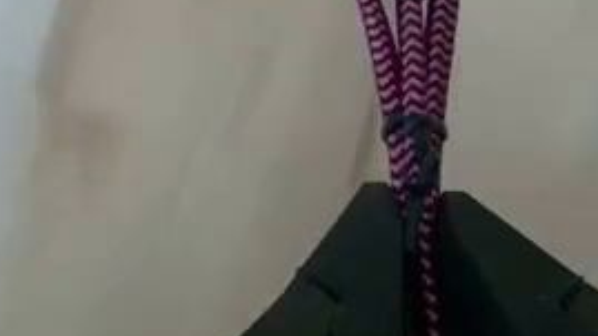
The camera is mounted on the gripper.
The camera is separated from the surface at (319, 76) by 230 mm.
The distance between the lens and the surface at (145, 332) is 245 mm.
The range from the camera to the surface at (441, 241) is 91 mm.
